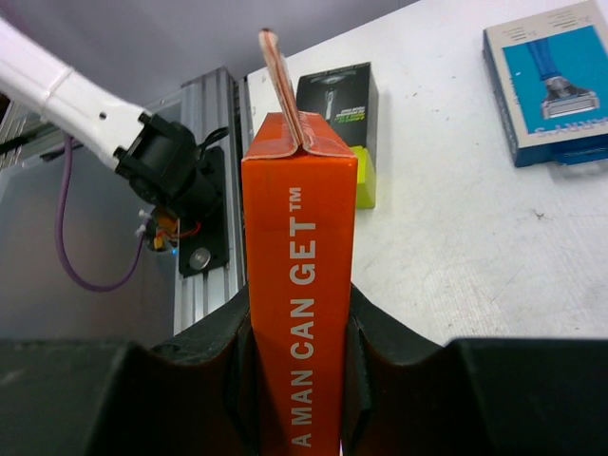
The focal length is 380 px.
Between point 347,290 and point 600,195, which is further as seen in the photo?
point 600,195

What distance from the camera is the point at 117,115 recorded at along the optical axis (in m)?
0.38

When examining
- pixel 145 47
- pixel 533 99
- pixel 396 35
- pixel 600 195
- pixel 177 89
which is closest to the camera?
pixel 600 195

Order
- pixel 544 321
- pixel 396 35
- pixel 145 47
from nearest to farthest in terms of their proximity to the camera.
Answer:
pixel 544 321, pixel 396 35, pixel 145 47

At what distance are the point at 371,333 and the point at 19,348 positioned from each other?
6.5cm

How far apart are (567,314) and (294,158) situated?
1.117ft

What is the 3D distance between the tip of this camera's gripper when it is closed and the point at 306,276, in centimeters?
6.5

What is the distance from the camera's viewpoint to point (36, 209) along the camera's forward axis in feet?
2.21

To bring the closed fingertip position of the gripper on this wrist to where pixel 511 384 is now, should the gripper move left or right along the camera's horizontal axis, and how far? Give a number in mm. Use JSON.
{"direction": "right", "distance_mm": 20}

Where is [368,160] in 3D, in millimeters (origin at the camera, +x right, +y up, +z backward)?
(71, 72, -405)

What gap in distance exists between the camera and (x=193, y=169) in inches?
17.93

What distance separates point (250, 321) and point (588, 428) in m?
0.07

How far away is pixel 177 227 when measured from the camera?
505 millimetres

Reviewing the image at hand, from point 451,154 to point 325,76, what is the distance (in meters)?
0.19

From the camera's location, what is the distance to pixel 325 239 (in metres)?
0.08

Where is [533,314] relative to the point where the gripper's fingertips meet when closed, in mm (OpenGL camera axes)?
(205, -58, -174)

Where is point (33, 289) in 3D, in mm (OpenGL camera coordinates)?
(-416, -97, -574)

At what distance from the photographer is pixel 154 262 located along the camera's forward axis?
0.51 meters

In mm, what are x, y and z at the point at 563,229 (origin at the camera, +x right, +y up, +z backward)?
(245, -2, -347)

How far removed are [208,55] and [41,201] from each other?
40.5 centimetres

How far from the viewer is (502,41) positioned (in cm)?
43.2

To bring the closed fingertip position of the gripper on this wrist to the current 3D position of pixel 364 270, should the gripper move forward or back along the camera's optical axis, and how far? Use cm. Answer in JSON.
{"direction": "forward", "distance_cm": 24.8}

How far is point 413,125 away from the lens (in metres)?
0.46

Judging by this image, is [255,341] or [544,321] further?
[544,321]

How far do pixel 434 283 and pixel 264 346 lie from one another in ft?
1.06

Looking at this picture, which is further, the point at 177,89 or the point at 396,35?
the point at 177,89

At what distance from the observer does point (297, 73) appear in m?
0.59
